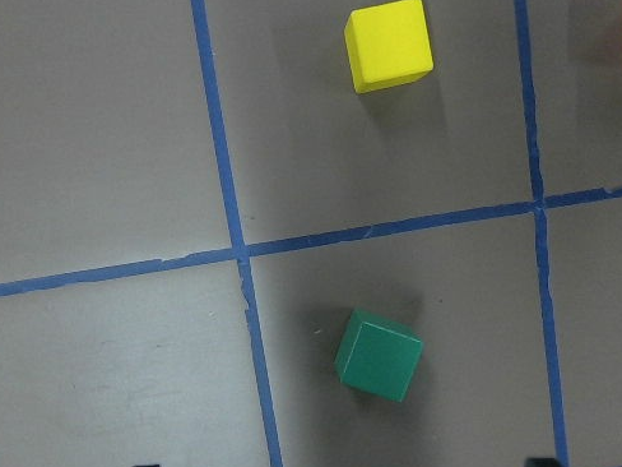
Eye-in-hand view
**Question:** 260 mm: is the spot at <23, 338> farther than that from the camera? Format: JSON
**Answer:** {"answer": true}

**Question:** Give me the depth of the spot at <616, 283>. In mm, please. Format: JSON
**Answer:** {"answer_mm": 493}

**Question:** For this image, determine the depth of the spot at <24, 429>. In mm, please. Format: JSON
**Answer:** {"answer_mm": 472}

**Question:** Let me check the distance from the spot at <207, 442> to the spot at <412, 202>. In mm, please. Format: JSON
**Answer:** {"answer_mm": 260}

